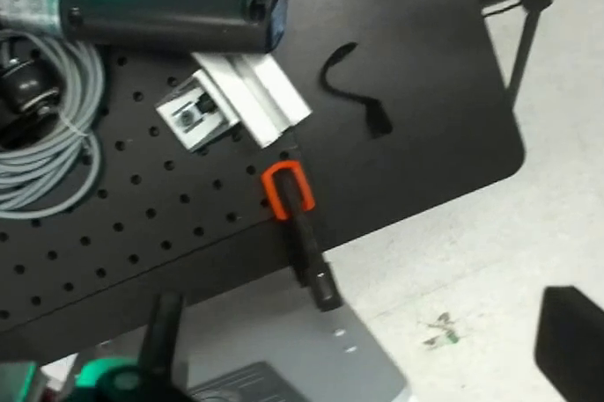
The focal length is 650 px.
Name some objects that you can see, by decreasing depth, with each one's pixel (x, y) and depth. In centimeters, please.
short black cable: [379, 123], 45.7 cm
orange black clamp: [290, 194], 43.8 cm
metal bracket: [197, 113], 43.0 cm

